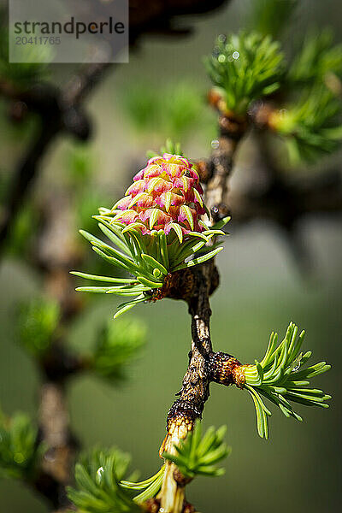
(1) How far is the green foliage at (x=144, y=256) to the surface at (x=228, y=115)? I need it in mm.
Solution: Best guess: 38 millimeters.
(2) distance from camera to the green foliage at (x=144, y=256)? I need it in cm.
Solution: Close to 9.4 centimeters.
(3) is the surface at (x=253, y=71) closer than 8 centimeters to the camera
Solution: No
